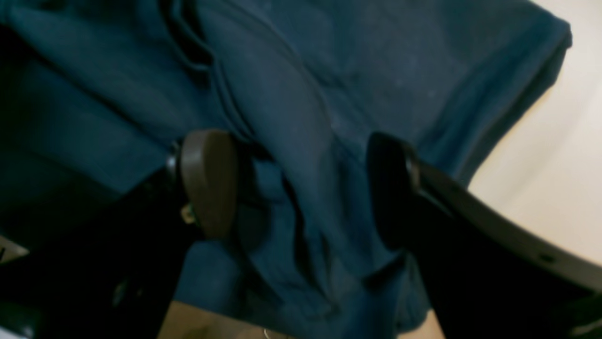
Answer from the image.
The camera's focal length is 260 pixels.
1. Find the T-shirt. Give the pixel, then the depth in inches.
(376,57), 5 inches
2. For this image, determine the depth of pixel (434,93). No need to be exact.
5 inches
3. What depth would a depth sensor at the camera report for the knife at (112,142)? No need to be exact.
I can't find the knife in this picture.
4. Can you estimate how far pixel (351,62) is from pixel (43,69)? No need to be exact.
5 inches
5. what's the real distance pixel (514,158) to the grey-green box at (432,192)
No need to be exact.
I can't tell, because I don't see any grey-green box.
